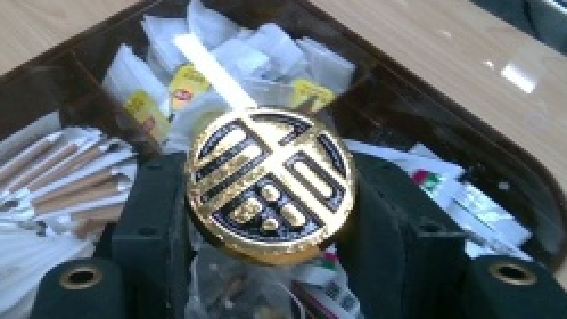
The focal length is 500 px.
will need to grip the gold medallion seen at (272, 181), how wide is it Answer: Approximately 3.0 centimeters
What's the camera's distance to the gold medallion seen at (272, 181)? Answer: Approximately 8.8 centimeters
